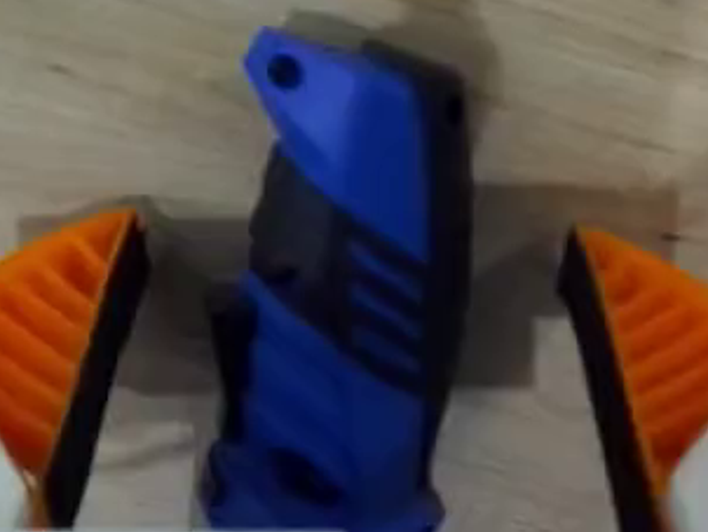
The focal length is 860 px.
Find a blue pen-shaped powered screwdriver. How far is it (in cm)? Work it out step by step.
Location: (348, 317)
Edges: (226, 326), (459, 351)
Size in pixels = √((459 − 226)² + (351 − 326)²) = 234 px
Real size ≈ 5.0 cm
Depth = focal length × real size / size in pixels = 860 × 5.0 / 234 = 18.4 cm
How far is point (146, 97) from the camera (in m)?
0.197
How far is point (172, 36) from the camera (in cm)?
19.3
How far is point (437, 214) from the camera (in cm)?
17.2
